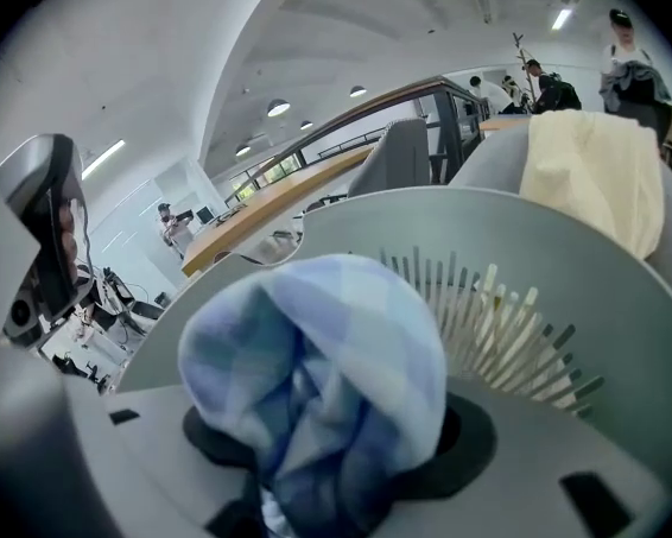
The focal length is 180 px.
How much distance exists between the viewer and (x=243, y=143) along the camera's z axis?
4.827 meters

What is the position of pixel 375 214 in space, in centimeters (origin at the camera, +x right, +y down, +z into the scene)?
(3.9, -5.5, 17.4)

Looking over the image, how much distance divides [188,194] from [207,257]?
6445 mm

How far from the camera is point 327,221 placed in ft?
0.649

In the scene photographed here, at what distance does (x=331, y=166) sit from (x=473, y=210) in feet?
1.644

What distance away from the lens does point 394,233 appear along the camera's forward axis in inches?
6.98

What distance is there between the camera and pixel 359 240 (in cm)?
20.3

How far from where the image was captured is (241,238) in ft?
1.258

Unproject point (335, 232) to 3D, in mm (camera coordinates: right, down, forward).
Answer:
(-1, -42, 204)

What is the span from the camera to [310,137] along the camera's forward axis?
1255mm

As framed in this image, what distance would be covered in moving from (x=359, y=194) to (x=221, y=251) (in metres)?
0.373

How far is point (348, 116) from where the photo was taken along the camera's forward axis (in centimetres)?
95.0

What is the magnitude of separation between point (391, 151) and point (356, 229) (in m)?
0.365

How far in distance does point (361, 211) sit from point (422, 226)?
6.2 cm

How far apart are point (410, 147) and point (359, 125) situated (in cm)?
688.4

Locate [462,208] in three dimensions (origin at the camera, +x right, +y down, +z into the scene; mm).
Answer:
(97, -48, 118)

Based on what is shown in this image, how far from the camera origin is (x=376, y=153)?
40.3 cm

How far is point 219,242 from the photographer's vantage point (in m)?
0.342
